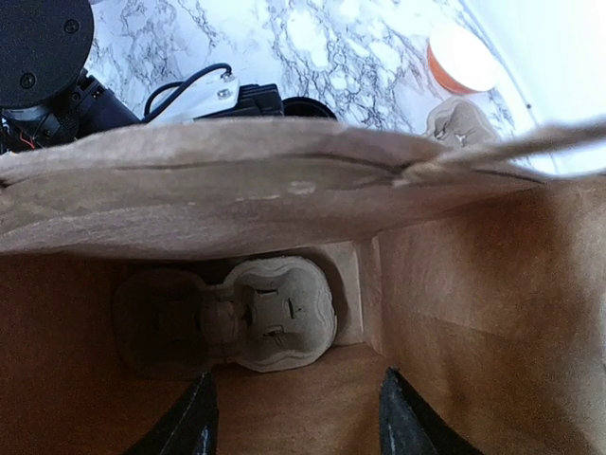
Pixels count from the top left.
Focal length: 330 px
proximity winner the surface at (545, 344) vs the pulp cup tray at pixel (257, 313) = surface at (545, 344)
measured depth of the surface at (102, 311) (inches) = 9.2
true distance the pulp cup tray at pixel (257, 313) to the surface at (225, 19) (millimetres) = 388
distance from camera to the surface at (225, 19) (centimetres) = 39.0
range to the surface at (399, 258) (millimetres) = 239
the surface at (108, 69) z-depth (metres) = 0.355
